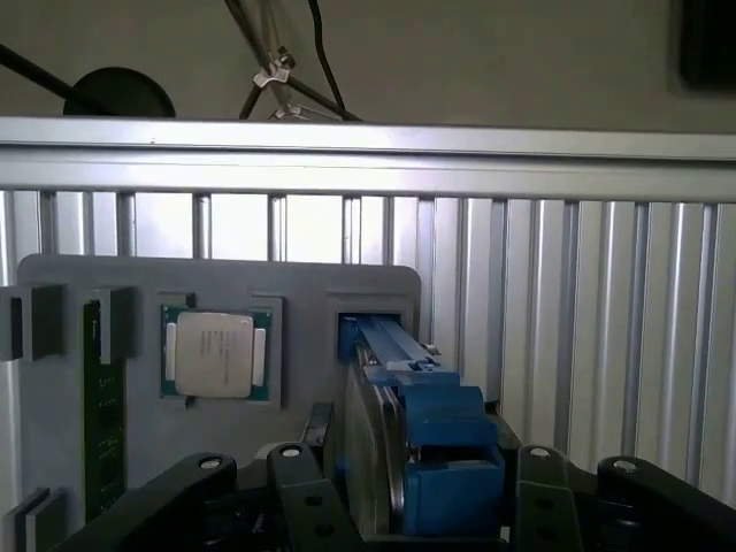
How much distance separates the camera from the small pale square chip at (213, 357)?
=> 221mm
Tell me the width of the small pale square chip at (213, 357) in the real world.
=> 38mm
